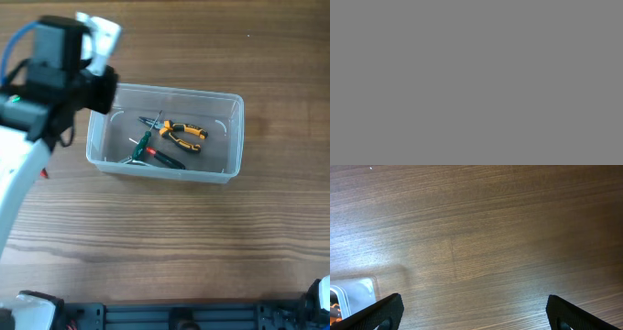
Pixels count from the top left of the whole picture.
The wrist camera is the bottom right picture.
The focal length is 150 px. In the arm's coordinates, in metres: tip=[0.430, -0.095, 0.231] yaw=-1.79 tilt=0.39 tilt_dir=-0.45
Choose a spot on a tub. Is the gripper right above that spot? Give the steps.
Tub: pixel (359, 289)
Going straight down, the gripper lands at: (465, 257)
Offset right in the image ~ -0.236 m
Offset up in the image ~ -0.072 m
Image right, in the arm's axes = (cos(yaw), sin(yaw)) = (cos(-1.79), sin(-1.79)) = (-0.217, -0.976)
Image up, in the arm's axes = (-sin(yaw), cos(yaw)) = (0.976, -0.217)
Move = offset right * image right + offset up * image up = -0.236 * (-0.217, -0.976) + (-0.072) * (0.976, -0.217) = (-0.019, 0.246) m
Target = tip + move = (0.430, -0.095) + (-0.019, 0.246) = (0.411, 0.151) m
Distance to move = sqrt((-0.019)**2 + 0.246**2) = 0.247 m
Lined up (within 0.02 m)? 0.247 >= 0.02, so no
